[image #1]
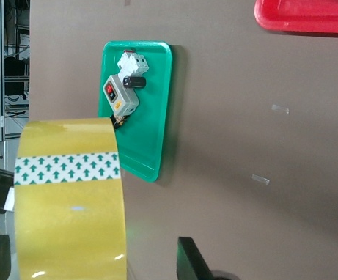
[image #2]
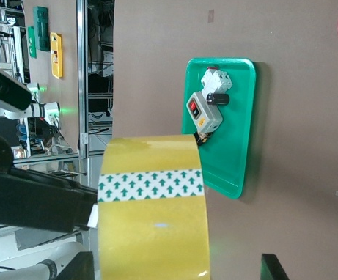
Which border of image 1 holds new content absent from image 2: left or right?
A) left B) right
B

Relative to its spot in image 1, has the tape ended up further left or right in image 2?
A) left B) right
B

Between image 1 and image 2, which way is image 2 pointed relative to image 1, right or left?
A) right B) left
B

